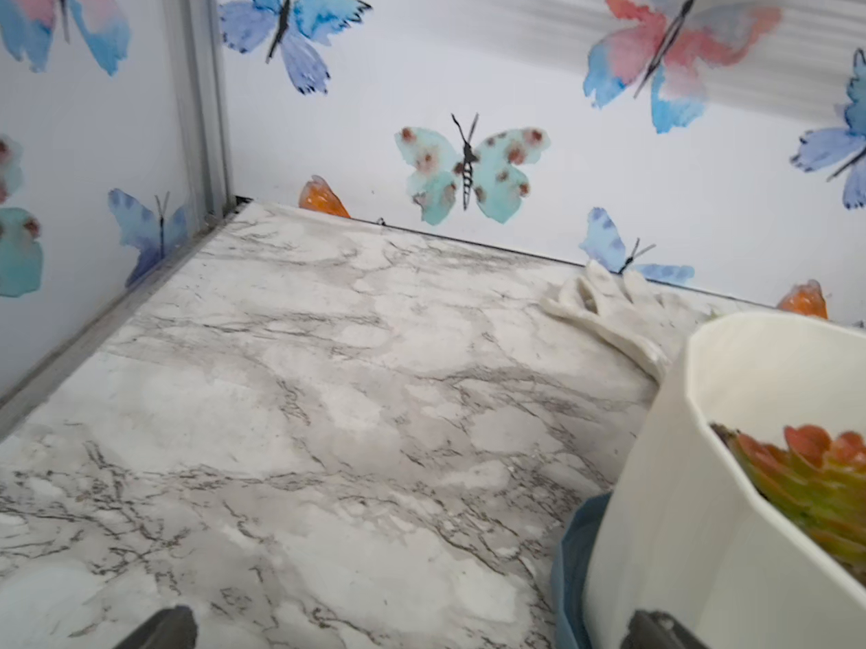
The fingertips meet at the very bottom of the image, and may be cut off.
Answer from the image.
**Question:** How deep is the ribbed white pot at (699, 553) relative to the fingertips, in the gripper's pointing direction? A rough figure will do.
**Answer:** 3 centimeters

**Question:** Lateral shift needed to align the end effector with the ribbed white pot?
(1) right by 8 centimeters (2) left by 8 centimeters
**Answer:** (1) right by 8 centimeters

